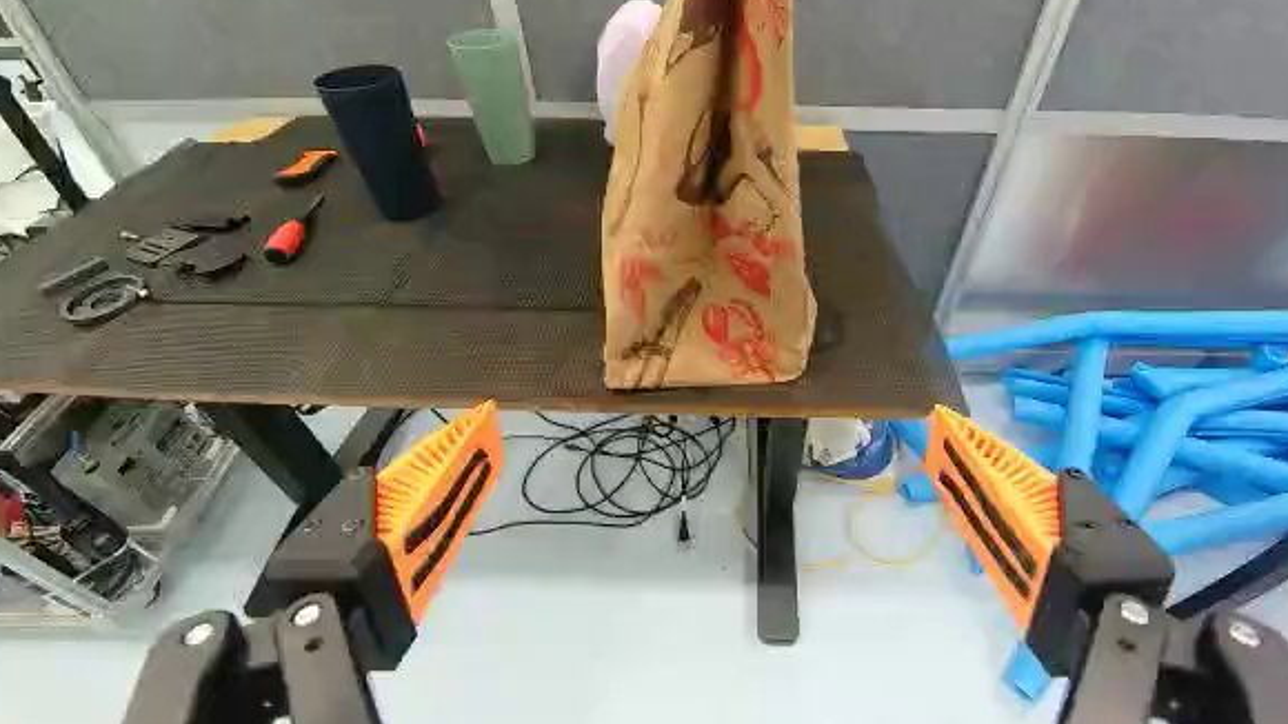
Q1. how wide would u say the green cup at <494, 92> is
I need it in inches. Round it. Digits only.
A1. 3

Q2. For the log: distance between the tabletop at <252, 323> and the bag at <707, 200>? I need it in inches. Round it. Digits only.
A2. 20

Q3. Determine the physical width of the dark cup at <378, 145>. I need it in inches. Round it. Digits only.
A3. 3

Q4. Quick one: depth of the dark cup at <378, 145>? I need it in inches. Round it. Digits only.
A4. 24

